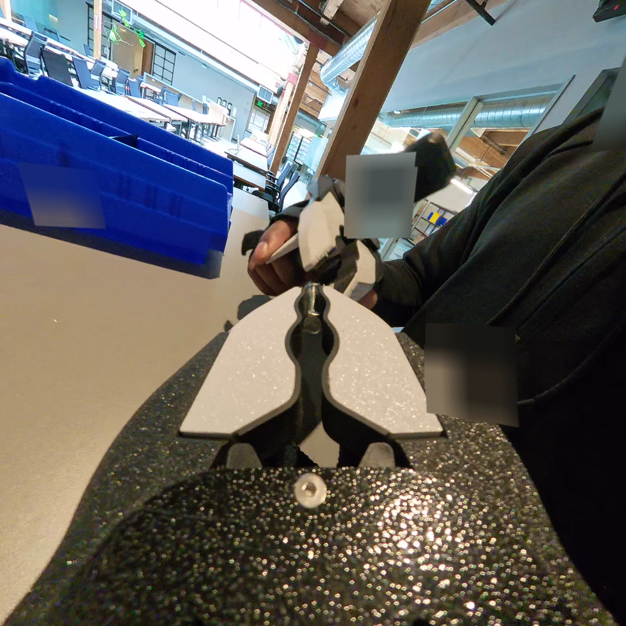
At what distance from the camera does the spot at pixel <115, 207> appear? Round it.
Around 0.3 metres

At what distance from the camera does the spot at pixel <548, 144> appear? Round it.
Around 0.3 metres

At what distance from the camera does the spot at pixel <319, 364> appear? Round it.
Around 0.3 metres

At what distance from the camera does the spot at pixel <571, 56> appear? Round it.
Around 1.7 metres

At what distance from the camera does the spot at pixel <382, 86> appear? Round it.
Around 1.4 metres

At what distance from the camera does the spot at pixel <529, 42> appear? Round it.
Around 2.1 metres

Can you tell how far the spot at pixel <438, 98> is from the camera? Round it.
Around 3.0 metres

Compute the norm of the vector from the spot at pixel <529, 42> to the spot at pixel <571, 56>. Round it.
Around 0.5 metres

